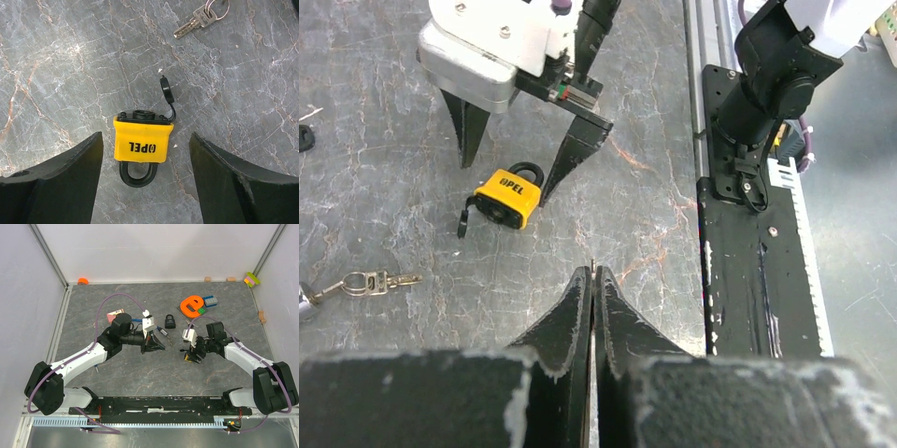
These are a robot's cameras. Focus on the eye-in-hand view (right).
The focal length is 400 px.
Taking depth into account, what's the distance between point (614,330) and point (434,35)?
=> About 14.2 centimeters, straight-line.
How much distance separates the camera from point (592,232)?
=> 37.7 centimeters, roughly.
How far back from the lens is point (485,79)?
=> Maybe 16.5 centimeters.
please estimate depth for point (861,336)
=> The depth is 39.8 centimeters.
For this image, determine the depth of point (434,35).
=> 16.2 centimeters.
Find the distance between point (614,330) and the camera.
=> Looks like 8.7 centimeters.
